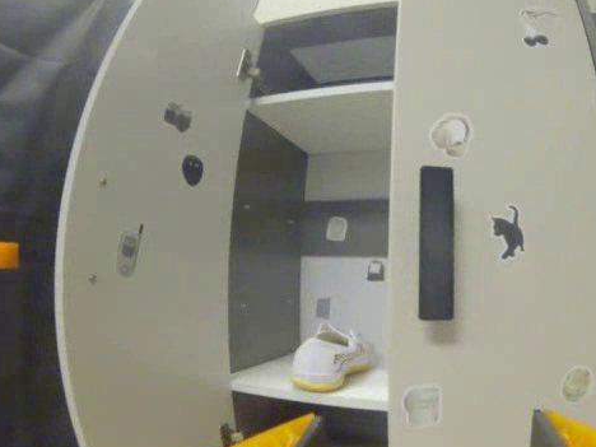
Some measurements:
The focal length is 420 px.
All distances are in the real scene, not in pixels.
Judging from the image, how far is pixel (331, 266) from pixel (361, 316)? Tell me briefly. -> approx 5.0 in
Verify: pixel (297, 18) has smaller depth from the camera than pixel (361, 316). Write 1 for yes and 0 for no. -> 1
How far is pixel (581, 242) from where the picture was taken? Answer in a sentence. -> Its depth is about 14.0 in.
How far apart, point to point, are pixel (385, 185) and pixel (325, 283)? Tell me briefly. -> Roughly 10.0 in.
Does pixel (192, 445) or pixel (385, 185) sit farther from the camera? Answer in a sentence. -> The more distant is pixel (385, 185).
Work out how far pixel (325, 283) is from the camera's viewpoint. Answer in a sentence. -> It's roughly 32.2 in from the lens.
